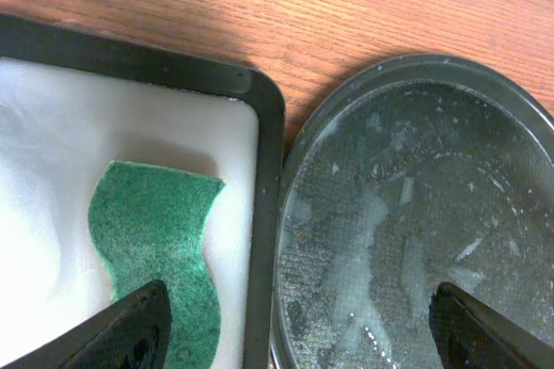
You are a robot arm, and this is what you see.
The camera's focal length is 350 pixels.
What's the sideways correction so the jaws line up with the green sponge @ (153, 199)? Tell me briefly. Looks like 3.1 inches to the left.
How far ahead along the tool axis is the green sponge @ (153, 199) from the TCP? Tell me briefly. 3.6 inches ahead.
